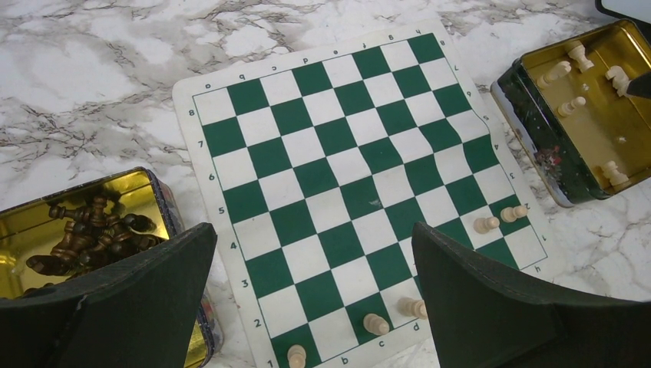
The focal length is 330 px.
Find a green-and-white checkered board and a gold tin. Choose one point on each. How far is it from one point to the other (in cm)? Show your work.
Green-and-white checkered board: at (346, 149), depth ≈ 35.6 cm
Gold tin: at (30, 231), depth ≈ 29.4 cm
Offset in the image plane ≈ 29.7 cm
Depth offset = 35.6 - 29.4 = 6.2 cm
Distance = sqrt(offset in the image plane^2 + depth offset^2) = sqrt(29.7^2 + 6.2^2) = 30.3 cm
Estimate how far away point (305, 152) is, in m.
0.350
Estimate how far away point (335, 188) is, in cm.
34.3
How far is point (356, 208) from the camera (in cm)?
34.0
